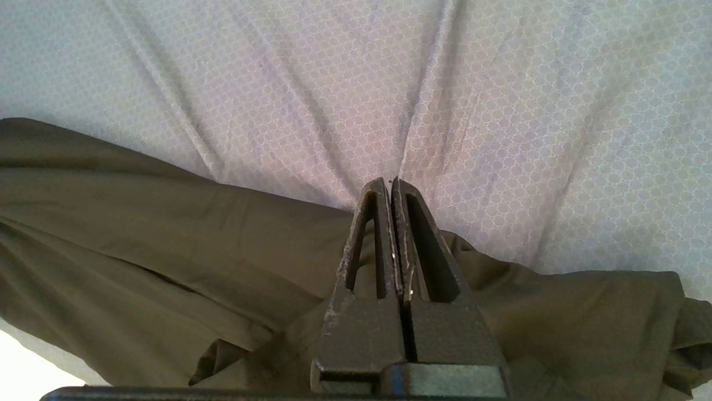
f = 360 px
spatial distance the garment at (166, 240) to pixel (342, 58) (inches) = 7.9
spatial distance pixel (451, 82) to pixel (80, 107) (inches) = 13.7
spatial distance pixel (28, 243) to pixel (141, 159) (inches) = 4.9
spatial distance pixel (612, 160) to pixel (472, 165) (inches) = 3.6
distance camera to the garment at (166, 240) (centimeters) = 27.3
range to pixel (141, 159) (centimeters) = 31.4
